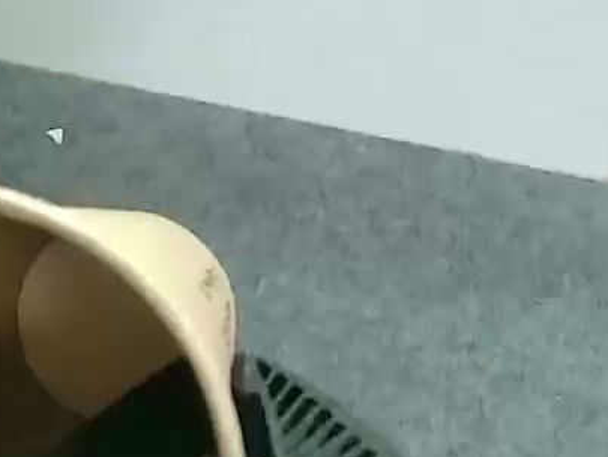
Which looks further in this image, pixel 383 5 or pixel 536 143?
pixel 536 143

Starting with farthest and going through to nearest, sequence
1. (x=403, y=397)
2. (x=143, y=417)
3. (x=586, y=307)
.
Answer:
(x=586, y=307) > (x=403, y=397) > (x=143, y=417)

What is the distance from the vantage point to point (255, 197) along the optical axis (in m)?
0.46

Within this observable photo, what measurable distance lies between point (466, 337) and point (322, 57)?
0.670 ft

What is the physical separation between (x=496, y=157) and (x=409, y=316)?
0.518 ft

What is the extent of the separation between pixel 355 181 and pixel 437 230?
0.07 metres

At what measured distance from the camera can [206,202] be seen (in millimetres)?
449

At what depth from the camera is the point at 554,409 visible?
0.41 metres

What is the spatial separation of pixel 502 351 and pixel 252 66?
24.7cm

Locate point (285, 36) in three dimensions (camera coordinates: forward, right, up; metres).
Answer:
(0.451, -0.012, 0.126)

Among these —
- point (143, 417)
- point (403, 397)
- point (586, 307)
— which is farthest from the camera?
point (586, 307)

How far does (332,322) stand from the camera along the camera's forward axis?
1.349ft

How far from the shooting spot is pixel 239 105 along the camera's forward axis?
0.50 meters

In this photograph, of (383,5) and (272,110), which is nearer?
(383,5)

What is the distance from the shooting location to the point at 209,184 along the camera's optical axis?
1.500 feet

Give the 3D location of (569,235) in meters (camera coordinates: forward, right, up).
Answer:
(0.481, 0.181, -0.005)

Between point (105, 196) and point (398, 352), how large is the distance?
21.1 centimetres

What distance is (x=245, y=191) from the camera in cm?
45.7

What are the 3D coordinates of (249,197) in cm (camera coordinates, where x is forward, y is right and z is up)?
(45.5, -3.6, 2.1)

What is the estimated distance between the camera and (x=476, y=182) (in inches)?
19.32

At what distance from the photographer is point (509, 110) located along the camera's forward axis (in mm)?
475

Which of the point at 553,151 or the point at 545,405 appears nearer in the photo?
the point at 545,405

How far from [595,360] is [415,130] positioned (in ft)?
0.64
